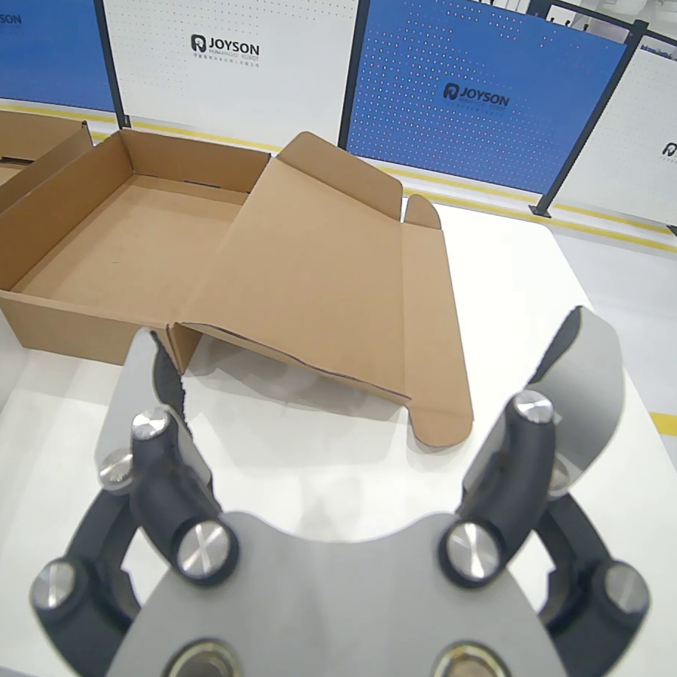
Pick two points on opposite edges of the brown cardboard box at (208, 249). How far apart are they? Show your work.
Real span ≈ 48.0 cm
Edge pixels: (16, 202), (454, 310)
Span in pixels = √((454 − 16)² + (310 − 202)²) = 451 px
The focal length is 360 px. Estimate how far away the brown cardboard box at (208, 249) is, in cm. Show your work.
Distance = focal length × real span ÷ span in pixels = 360 × 48.0 ÷ 451 = 38.3 cm
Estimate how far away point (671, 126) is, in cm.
200.8
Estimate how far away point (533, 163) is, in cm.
232.2
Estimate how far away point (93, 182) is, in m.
0.43
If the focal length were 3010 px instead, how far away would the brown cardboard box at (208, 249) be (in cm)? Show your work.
Distance = focal length × real span ÷ span in pixels = 3010 × 48.0 ÷ 451 = 320.4 cm
